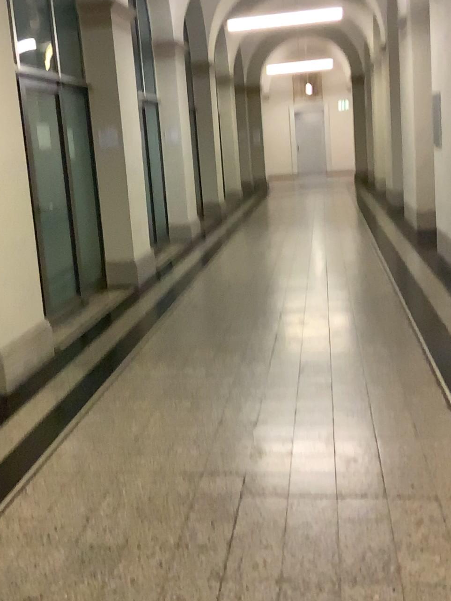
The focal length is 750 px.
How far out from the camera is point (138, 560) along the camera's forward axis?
2785mm

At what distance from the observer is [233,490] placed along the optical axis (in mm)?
3277

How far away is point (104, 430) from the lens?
4022mm

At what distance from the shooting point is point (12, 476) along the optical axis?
3.56 meters

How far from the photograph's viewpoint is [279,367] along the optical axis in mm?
4824

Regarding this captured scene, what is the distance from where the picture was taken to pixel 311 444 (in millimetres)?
3684

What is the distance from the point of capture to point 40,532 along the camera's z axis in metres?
3.03

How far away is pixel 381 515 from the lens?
9.83 feet

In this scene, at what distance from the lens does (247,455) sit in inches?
142
